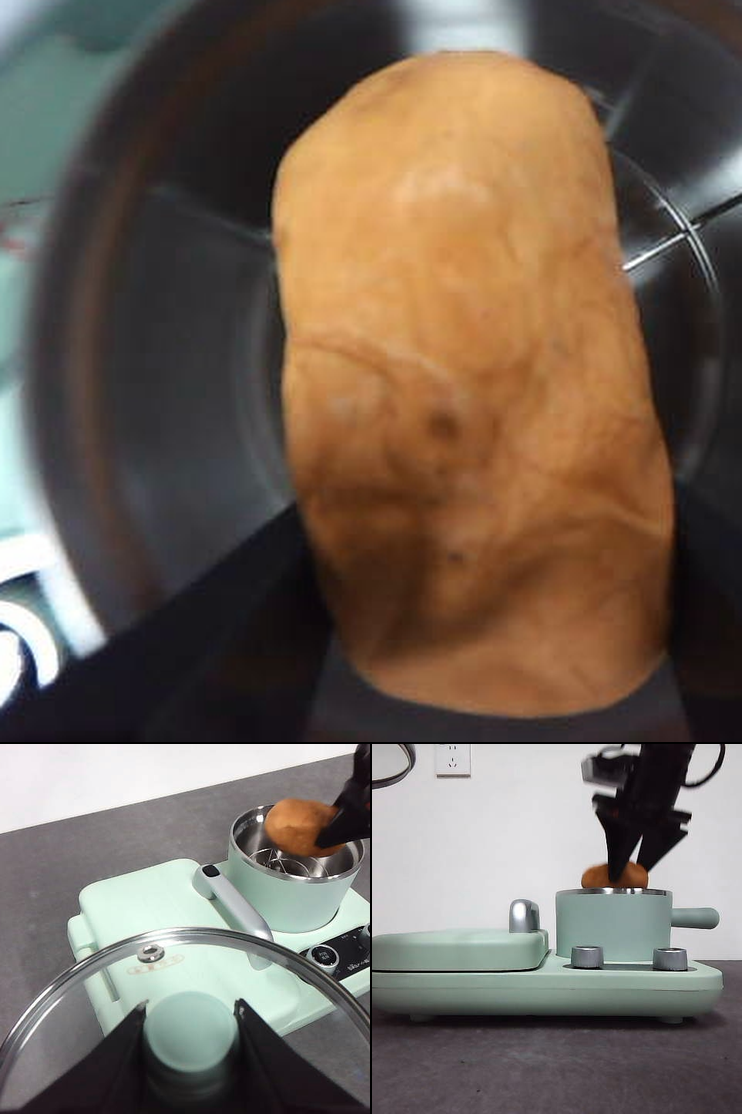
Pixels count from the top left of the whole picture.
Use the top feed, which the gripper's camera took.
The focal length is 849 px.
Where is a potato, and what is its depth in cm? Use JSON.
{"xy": [467, 381], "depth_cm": 9.6}
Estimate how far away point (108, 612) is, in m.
0.131
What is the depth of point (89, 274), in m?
0.137
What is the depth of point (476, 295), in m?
0.098
